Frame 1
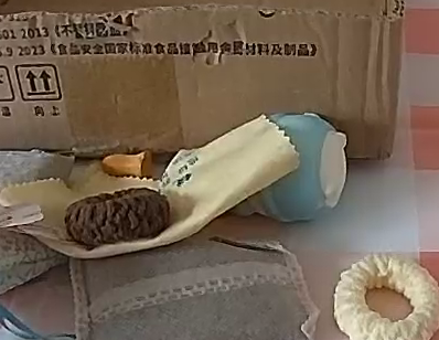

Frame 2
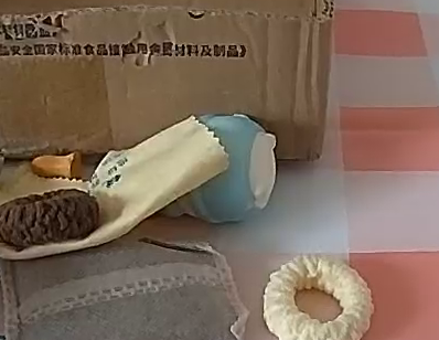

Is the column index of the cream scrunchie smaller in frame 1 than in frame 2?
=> no
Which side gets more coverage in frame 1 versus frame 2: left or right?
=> left
